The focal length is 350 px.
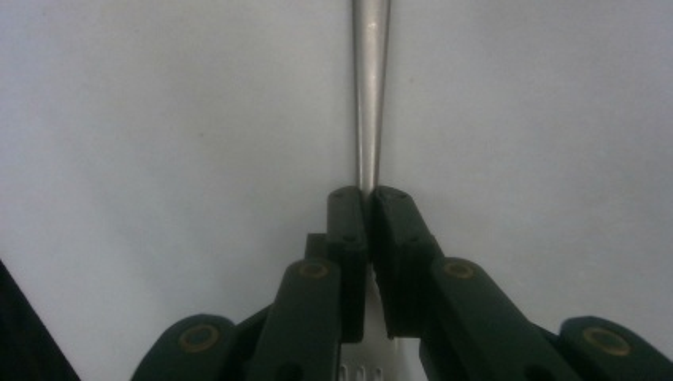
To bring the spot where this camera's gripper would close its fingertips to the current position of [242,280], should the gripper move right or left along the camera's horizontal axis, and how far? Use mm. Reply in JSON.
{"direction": "left", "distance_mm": 41}

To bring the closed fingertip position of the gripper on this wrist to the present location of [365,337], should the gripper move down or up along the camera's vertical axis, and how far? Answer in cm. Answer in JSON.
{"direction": "down", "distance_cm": 3.4}

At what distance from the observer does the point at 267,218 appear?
11.3cm

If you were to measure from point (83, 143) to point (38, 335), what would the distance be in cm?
7.3

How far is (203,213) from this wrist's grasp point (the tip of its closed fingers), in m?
0.053

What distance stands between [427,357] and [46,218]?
131 mm

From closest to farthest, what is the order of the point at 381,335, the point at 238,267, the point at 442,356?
the point at 442,356, the point at 381,335, the point at 238,267

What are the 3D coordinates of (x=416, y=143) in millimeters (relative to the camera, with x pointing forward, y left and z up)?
(107, -25, 15)

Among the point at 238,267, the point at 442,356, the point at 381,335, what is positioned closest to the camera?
the point at 442,356

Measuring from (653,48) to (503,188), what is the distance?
57 mm

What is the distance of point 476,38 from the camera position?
0.338 feet

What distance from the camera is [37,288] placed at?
0.123 metres

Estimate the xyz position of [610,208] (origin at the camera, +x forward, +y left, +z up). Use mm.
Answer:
(105, -85, -6)

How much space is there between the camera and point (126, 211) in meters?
0.117

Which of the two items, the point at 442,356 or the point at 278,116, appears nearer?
the point at 442,356

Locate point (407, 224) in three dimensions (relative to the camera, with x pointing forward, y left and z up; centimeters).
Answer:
(7.6, -1.6, -0.7)

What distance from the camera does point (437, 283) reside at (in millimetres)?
64

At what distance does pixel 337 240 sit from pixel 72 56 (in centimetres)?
11.0

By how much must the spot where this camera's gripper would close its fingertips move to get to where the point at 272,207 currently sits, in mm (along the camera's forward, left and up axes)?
(0, 30, 1)

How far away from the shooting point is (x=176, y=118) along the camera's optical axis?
0.368 ft

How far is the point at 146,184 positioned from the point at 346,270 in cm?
8.1

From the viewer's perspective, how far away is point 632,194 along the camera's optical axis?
0.343 ft

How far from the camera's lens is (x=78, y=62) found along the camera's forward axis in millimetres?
112

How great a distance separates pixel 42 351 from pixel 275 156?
0.113m

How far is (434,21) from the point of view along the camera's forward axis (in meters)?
0.103

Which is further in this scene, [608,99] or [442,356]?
[608,99]

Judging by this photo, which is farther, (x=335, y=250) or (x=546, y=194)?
(x=546, y=194)
